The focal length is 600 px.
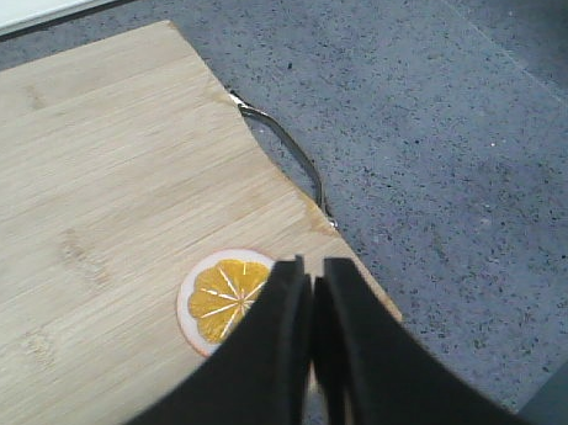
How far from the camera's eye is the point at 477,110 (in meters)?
0.408

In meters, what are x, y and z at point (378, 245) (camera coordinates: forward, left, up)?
(0.343, -0.054, -0.019)

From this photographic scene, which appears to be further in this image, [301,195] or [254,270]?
[301,195]

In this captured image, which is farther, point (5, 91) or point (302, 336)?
point (5, 91)

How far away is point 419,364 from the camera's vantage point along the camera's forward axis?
0.268 feet

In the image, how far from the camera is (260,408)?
7.1 cm

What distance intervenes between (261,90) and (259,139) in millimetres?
43

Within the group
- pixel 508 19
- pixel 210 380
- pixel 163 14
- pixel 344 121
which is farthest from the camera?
pixel 508 19

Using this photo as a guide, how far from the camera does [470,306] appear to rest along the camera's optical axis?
13.10 inches

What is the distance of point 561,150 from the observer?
40.1 cm

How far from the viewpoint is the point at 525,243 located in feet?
1.177

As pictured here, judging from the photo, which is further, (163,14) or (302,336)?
(163,14)

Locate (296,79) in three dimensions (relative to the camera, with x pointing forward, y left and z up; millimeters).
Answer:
(399, -8, 89)

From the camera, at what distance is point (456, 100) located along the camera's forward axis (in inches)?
16.15

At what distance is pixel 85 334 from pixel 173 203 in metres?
0.076

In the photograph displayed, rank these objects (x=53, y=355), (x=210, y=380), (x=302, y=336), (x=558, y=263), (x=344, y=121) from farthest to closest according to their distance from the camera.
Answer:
(x=344, y=121) → (x=558, y=263) → (x=53, y=355) → (x=302, y=336) → (x=210, y=380)

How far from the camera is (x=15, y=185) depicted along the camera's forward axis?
31.3cm

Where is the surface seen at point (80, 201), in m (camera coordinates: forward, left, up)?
(0.313, 0.103, 0.006)

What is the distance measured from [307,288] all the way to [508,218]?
0.279 m

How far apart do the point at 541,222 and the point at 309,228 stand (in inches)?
5.96

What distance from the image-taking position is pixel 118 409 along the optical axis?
0.878 feet

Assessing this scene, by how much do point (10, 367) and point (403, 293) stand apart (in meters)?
0.191

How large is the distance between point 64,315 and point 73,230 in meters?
0.043
